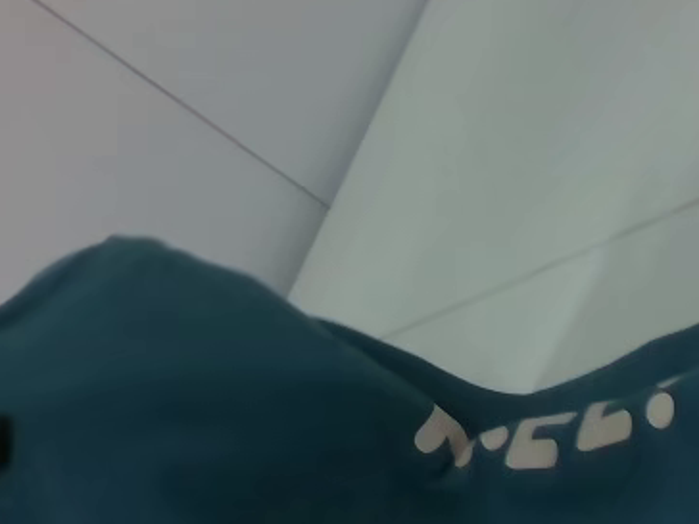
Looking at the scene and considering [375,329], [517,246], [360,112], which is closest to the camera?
[517,246]

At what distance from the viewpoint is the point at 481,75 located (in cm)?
92.7

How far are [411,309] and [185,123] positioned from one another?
366mm

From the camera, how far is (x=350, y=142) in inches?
44.33

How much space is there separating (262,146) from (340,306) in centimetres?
24.1

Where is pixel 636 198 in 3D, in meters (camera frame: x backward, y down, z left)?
(-0.585, -0.032, -0.146)

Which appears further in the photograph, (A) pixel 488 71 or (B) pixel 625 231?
(A) pixel 488 71

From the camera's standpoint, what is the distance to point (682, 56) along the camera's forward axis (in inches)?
25.04

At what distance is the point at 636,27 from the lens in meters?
0.715

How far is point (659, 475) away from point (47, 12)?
74.8 cm

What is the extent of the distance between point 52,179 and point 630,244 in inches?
21.83

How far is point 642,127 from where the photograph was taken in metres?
0.626

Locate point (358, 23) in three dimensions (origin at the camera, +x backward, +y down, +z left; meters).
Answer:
(-1.152, -0.232, -0.009)

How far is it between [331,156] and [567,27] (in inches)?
13.47

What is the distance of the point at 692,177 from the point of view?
21.67 inches

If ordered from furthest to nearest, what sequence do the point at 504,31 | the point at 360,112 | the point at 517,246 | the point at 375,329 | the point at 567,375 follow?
the point at 360,112
the point at 504,31
the point at 375,329
the point at 517,246
the point at 567,375

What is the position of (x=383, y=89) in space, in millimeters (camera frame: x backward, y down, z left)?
(-1158, -171, -34)

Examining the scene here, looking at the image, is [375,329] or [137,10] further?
[137,10]

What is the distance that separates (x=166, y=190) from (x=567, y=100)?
0.404m

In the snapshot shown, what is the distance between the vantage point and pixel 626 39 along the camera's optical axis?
71.7cm

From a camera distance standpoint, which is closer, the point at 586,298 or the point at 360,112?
the point at 586,298

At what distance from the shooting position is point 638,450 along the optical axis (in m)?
0.408

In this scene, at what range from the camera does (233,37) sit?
1.077 metres
